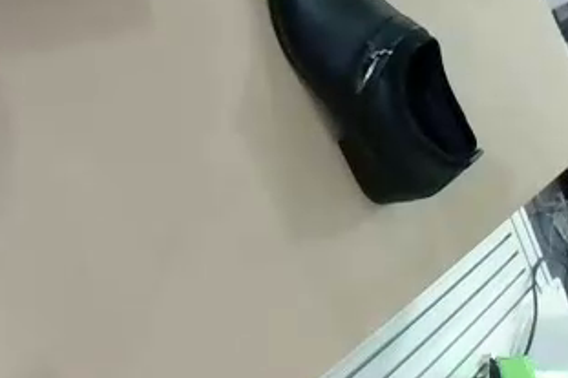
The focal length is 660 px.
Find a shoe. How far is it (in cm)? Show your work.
Position in the image: (364, 59)
Opposite edges: (305, 85), (413, 24)
Size in the image = sqrt((413 - 305)^2 + (85 - 24)^2) = 124 px
Physical size: about 10.4 cm
Distance from the camera = focal length * physical size / size in the image = 660 * 10.4 / 124 = 55.4 cm
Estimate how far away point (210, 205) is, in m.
0.471
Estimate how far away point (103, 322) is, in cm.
40.0
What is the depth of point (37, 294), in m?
0.376
